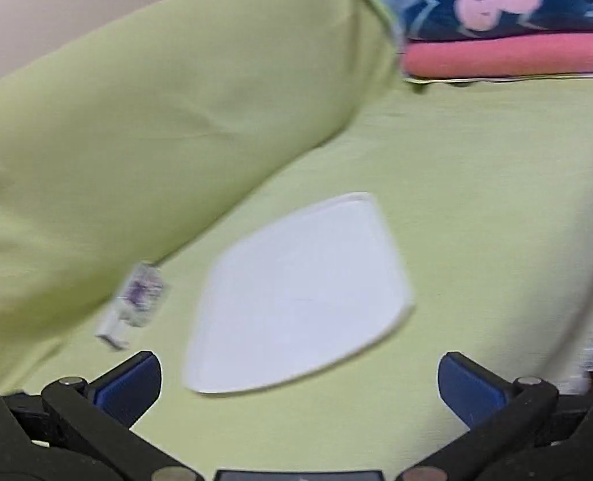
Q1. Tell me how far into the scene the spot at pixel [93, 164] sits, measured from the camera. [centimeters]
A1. Roughly 65.7 cm from the viewpoint.

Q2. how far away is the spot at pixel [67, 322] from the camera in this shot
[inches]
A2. The camera is 27.0 in from the spot at pixel [67, 322].

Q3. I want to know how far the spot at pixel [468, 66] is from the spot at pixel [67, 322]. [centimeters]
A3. Somewhere around 96.7 cm.

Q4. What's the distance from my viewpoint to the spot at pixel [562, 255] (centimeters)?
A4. Approximately 36.0 cm.

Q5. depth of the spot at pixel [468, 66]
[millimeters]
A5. It's 837 mm away.

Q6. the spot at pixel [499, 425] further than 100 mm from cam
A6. no

